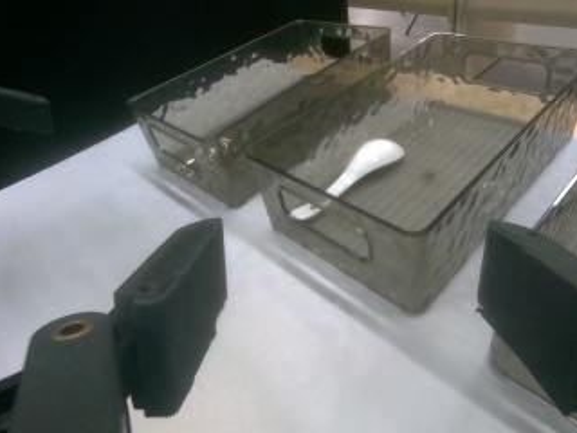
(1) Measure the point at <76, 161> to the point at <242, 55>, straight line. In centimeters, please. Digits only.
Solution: 24.5
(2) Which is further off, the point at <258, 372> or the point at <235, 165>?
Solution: point at <235, 165>
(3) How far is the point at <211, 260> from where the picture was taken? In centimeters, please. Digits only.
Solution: 8.5
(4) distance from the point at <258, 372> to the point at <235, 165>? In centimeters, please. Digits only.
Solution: 17.8
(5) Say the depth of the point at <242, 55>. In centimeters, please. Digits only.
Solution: 48.1
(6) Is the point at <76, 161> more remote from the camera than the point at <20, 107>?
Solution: Yes
